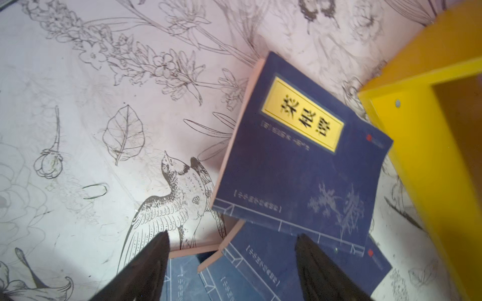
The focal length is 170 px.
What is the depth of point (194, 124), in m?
0.167
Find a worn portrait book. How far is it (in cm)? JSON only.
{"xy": [302, 165], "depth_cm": 16.4}
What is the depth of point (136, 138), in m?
0.154
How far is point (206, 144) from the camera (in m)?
0.171
